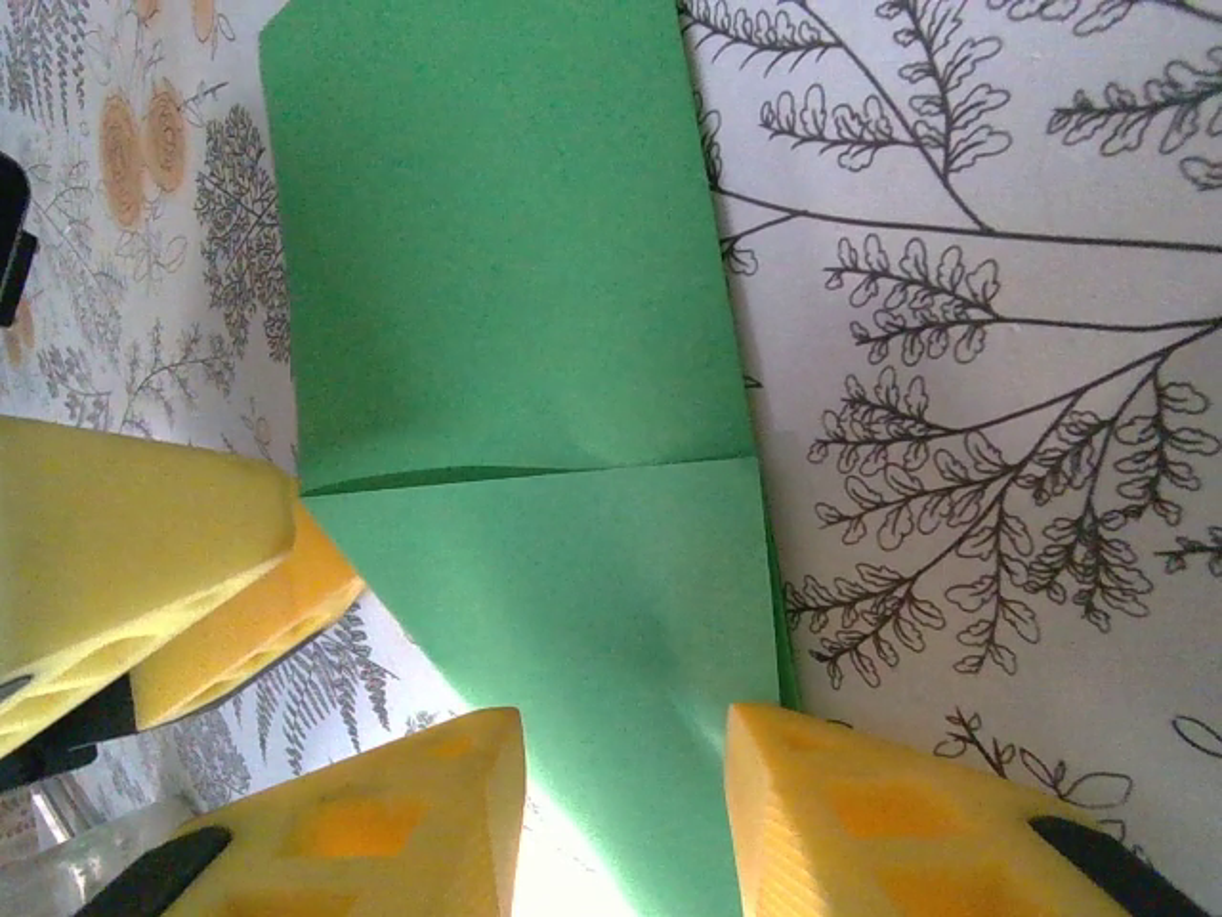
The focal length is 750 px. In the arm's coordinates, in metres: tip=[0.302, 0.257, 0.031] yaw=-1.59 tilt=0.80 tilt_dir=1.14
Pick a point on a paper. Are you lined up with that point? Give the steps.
Paper: at (516, 325)
Where the gripper would land if lowered vertically: (697, 701)
Gap right in the image ≈ -0.032 m
Gap up in the image ≈ 0.052 m
Image right, in the arm's axes = (cos(yaw), sin(yaw)) = (cos(-1.59), sin(-1.59)) = (-0.019, -1.000)
Image up, in the arm's axes = (-sin(yaw), cos(yaw)) = (1.000, -0.019)
Move = gap right * image right + gap up * image up = -0.032 * (-0.019, -1.000) + 0.052 * (1.000, -0.019) = (0.053, 0.031) m
New position = tip + move = (0.302, 0.257) + (0.053, 0.031) = (0.355, 0.288) m
Length of the move = sqrt(0.053^2 + 0.031^2) = 0.061 m
Lined up (within 0.02 m)? 0.061 >= 0.02, so no
